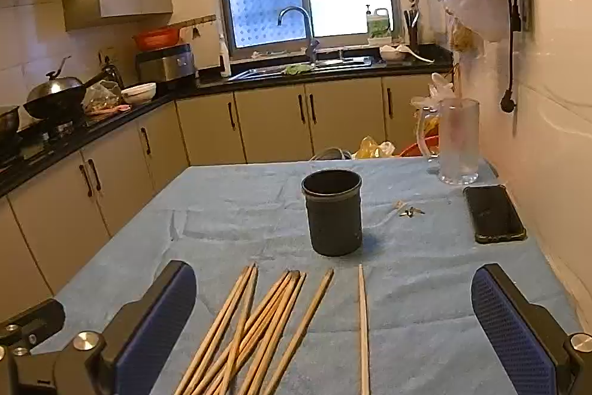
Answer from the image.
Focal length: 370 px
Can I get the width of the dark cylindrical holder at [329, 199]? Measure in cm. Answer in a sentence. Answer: The dark cylindrical holder at [329, 199] is approximately 7.1 centimeters in width.
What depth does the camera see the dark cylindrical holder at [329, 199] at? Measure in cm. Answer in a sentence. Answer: The z-distance from the camera to the dark cylindrical holder at [329, 199] is 46.9 centimeters.
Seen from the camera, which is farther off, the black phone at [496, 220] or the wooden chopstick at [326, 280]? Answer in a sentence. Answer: Out of the black phone at [496, 220] and the wooden chopstick at [326, 280], the one further from the camera is the black phone.
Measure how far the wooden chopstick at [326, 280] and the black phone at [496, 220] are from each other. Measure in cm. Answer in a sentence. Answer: The segment joining the wooden chopstick at [326, 280] and the black phone at [496, 220] has a length of 27.6 centimeters.
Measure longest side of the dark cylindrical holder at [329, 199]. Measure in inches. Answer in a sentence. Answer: The estimate for the length of the dark cylindrical holder at [329, 199] is 4.9 inches.
